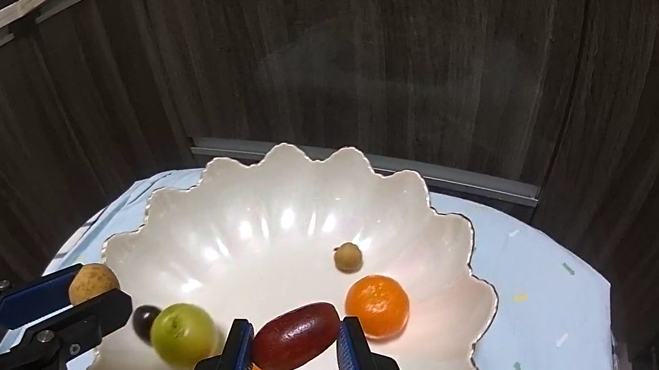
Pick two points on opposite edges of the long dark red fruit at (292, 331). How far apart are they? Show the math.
Physical size ≈ 1.8 cm
Edges: (283, 313), (307, 362)
Apparent size = √((307 - 283)² + (362 - 313)²) = 55 px
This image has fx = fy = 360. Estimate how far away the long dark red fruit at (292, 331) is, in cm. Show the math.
Distance = focal length × physical size / apparent size = 360 × 1.8 / 55 = 11.8 cm
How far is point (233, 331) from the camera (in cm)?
11.1
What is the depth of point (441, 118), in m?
0.409
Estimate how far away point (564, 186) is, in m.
0.383
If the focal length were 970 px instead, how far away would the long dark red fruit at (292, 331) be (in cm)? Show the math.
Distance = focal length × physical size / apparent size = 970 × 1.8 / 55 = 31.7 cm
